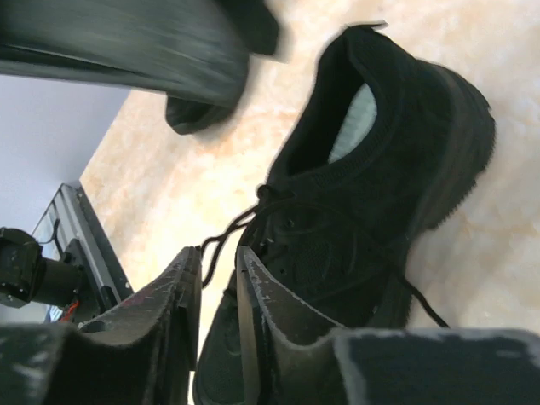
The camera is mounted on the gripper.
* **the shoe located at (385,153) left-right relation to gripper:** Right.
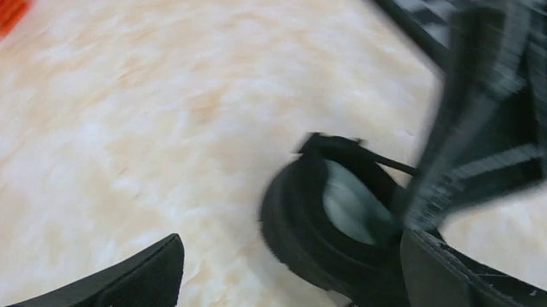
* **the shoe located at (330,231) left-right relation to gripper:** Right.
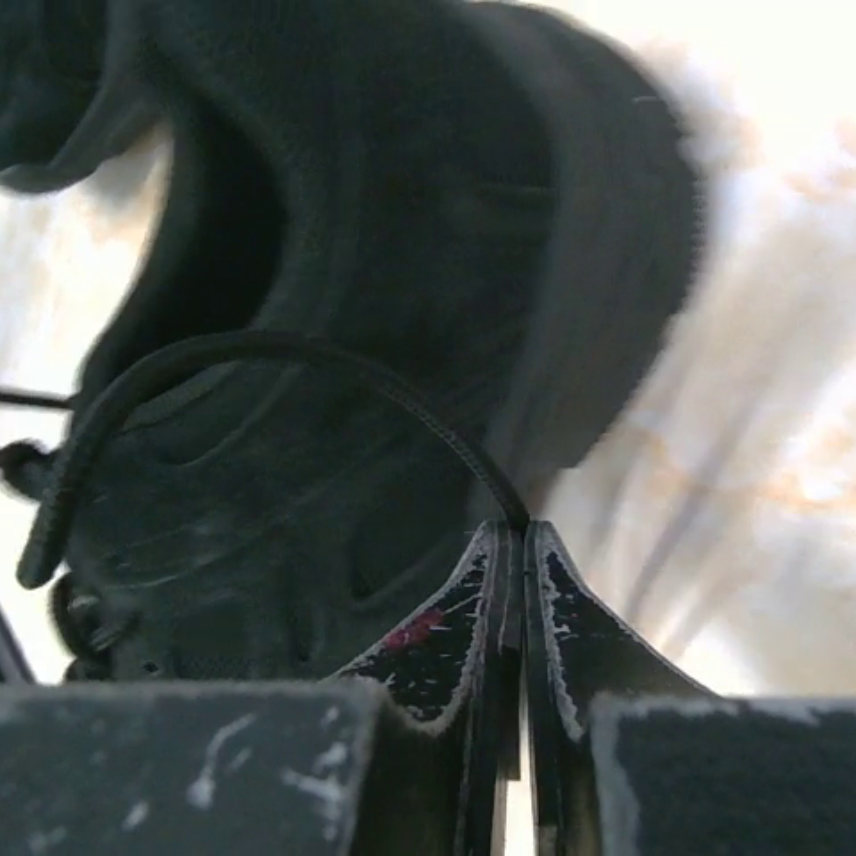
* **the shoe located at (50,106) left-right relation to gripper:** Left.
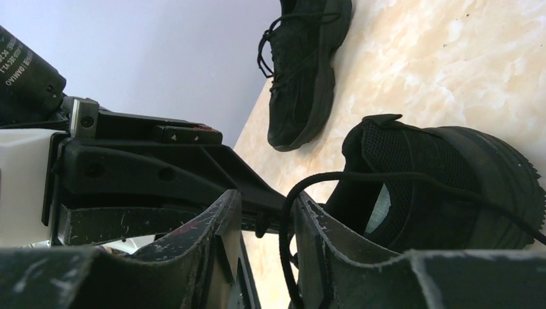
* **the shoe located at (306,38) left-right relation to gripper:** Right.
